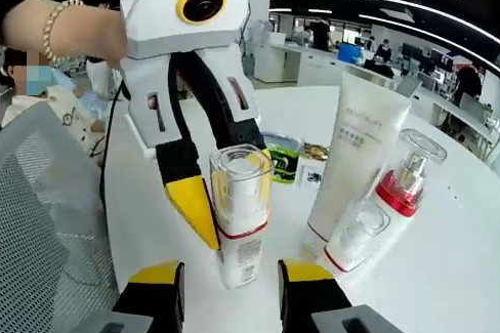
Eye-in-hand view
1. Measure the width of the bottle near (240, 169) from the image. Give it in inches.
1.2
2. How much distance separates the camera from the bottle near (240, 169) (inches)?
4.1
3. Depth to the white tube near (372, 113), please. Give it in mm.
131
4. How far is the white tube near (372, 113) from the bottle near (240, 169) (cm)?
11.0
